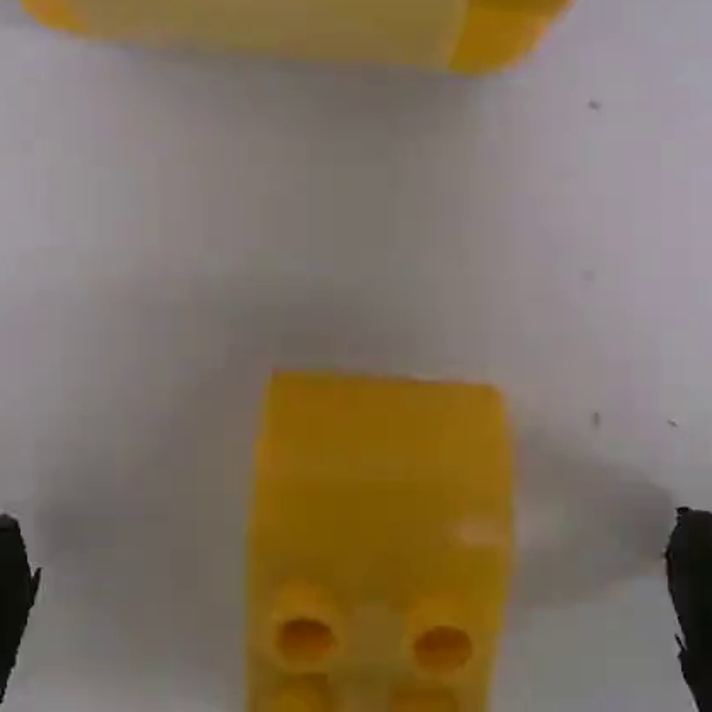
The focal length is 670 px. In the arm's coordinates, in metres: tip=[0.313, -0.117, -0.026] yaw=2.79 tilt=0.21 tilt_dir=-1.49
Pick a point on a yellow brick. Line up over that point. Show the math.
Yellow brick: pixel (384, 491)
Where the gripper would land: (351, 551)
Gap right in the image: about 0.005 m
Gap up in the image: about 0.019 m
Image right, in the arm's axes = (cos(yaw), sin(yaw)) = (cos(2.79), sin(2.79)) = (-0.939, 0.344)
Image up, in the arm's axes = (-sin(yaw), cos(yaw)) = (-0.344, -0.939)
Move = gap right * image right + gap up * image up = 0.005 * (-0.939, 0.344) + 0.019 * (-0.344, -0.939) = (-0.011, -0.016) m
Target = tip + move = (0.313, -0.117) + (-0.011, -0.016) = (0.302, -0.133) m
Length of the move = sqrt((-0.011)^2 + (-0.016)^2) = 0.019 m
Lined up already (within 0.02 m)? 0.019 < 0.02, so yes
